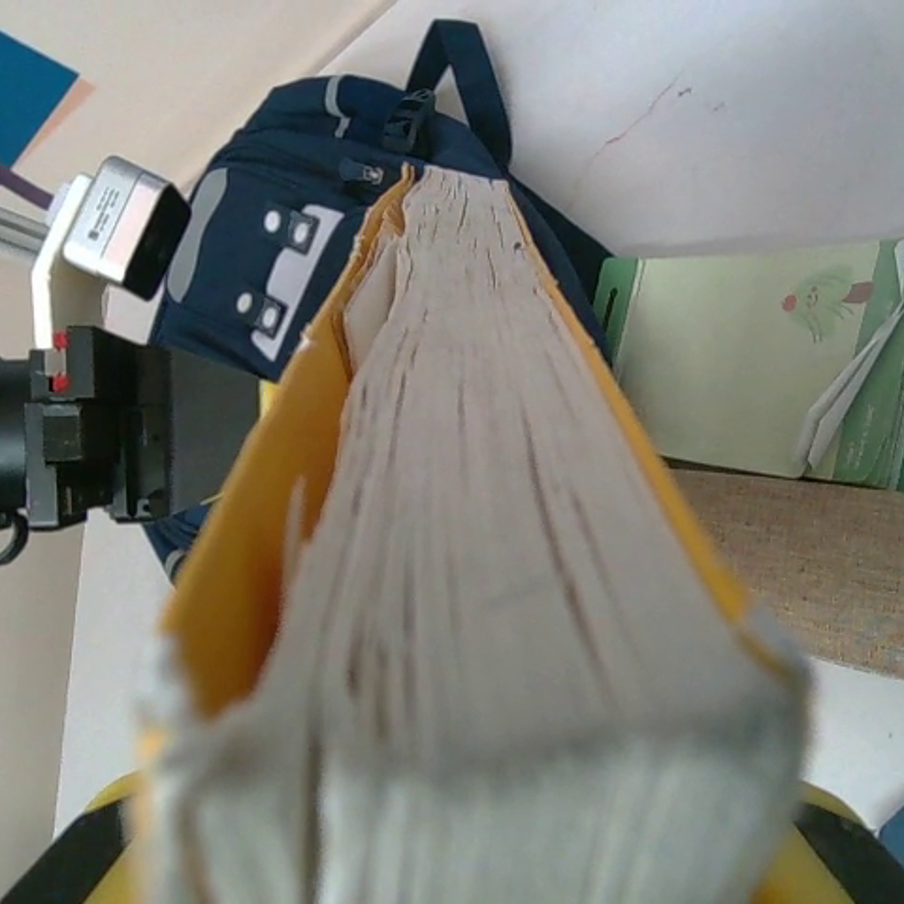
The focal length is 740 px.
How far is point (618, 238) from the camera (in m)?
0.38
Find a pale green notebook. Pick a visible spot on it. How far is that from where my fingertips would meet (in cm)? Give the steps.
Where the fingertips would meet: pixel (470, 716), depth ≈ 9.4 cm
Pale green notebook: pixel (788, 366), depth ≈ 28.5 cm
Forward = object depth - fingertip depth = 28.5 - 9.4 = 19.1 cm
Right of the fingertips ≈ 12.6 cm
Down from the fingertips ≈ -6.7 cm
Straight-line distance = sqrt(forward^2 + right^2 + down^2) = sqrt(19.1^2 + 12.6^2 + (-6.7)^2) = 23.8 cm
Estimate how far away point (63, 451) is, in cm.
23.7
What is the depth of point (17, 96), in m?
0.69
